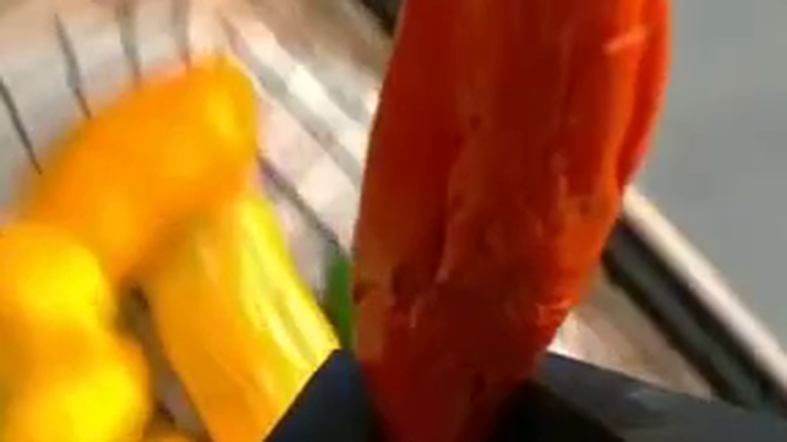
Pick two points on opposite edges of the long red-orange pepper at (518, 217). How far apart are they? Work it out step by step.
Physical size ≈ 2.4 cm
Endpoints: (363, 183), (609, 237)
Apparent size = √((609 - 363)² + (237 - 183)²) = 252 px
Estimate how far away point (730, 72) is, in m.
1.606
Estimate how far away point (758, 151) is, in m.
1.573
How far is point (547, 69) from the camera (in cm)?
7.2
